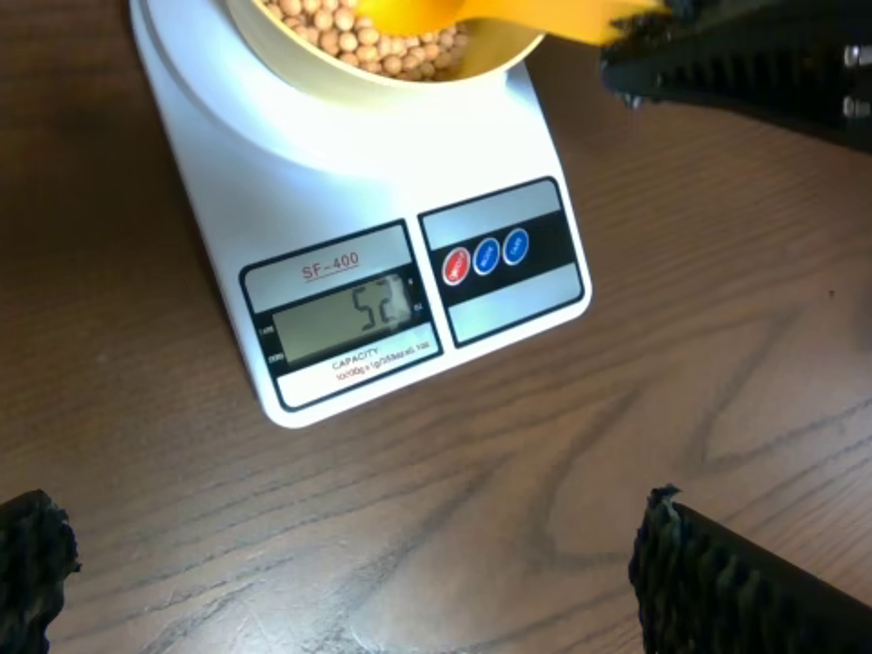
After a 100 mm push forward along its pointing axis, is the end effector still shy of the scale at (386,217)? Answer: Yep
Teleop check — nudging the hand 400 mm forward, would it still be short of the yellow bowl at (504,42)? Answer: Nope
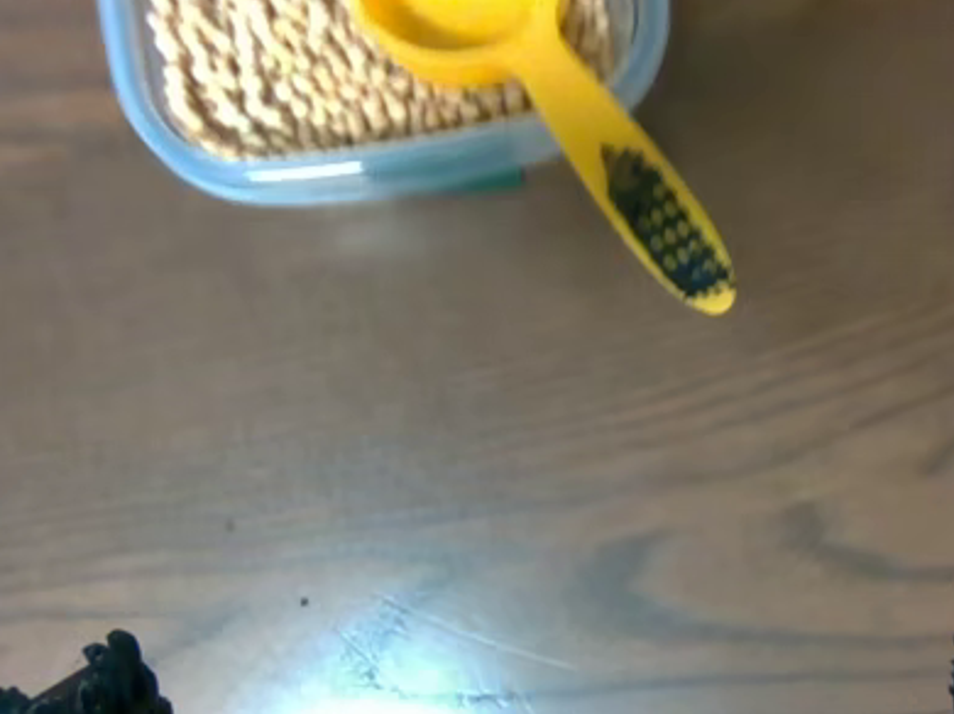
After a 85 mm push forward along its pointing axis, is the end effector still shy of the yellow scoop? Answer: Yep
